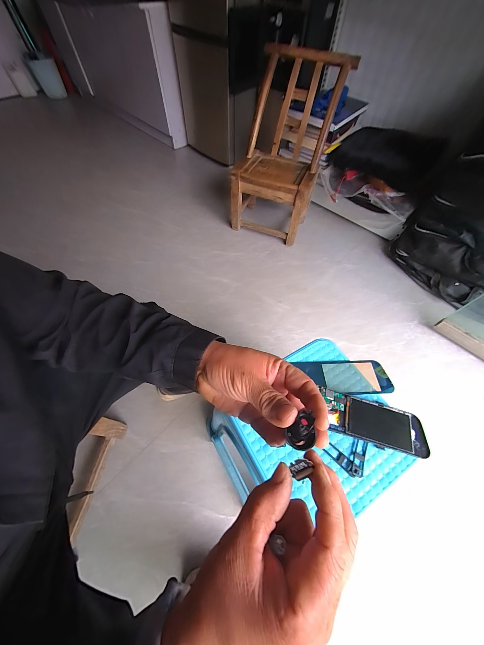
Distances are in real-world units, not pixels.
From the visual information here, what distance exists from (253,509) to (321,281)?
3.801 feet

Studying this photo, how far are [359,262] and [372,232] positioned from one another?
0.800ft

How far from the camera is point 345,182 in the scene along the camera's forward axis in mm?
1198

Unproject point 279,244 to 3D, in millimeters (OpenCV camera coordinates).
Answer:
(215, -451, 1302)

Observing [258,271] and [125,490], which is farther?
[258,271]

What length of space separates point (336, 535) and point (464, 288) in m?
1.336

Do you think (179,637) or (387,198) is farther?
(387,198)

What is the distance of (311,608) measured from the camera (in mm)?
125

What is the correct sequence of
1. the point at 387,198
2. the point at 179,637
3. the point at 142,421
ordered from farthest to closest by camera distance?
the point at 387,198 > the point at 142,421 > the point at 179,637

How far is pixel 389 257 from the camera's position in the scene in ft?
4.050

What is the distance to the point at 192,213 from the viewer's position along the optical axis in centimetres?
144.3

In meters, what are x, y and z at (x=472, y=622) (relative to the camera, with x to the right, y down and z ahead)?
(0.736, 0.959, 0.718)

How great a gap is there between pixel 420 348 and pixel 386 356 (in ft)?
0.527

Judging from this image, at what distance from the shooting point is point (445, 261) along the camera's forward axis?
1005 mm

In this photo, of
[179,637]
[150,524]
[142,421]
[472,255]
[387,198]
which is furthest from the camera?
[387,198]

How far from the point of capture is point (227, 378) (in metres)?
0.230

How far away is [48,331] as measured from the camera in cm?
28.7

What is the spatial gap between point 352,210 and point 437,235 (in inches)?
18.58

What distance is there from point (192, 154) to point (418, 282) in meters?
1.873

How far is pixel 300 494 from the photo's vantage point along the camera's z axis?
0.600 feet

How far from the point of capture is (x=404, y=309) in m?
1.081

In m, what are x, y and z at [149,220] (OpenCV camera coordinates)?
(-0.592, -0.651, 1.438)

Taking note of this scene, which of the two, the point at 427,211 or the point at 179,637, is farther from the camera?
the point at 427,211
